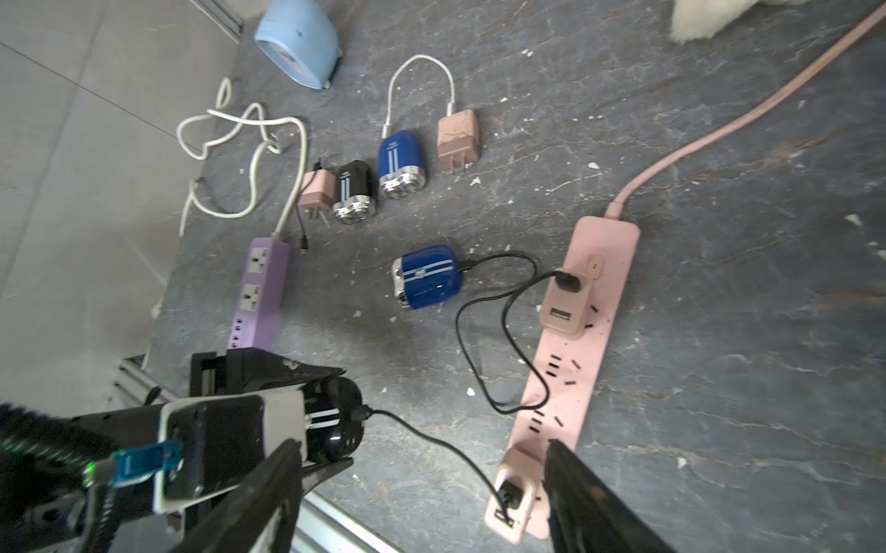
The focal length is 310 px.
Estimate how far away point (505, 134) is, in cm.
33.5
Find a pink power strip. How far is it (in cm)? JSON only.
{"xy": [604, 238], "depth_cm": 24.5}
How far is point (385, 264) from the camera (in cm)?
37.3
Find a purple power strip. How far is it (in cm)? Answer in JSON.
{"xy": [254, 329], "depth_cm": 40.9}
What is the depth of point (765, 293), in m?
0.217
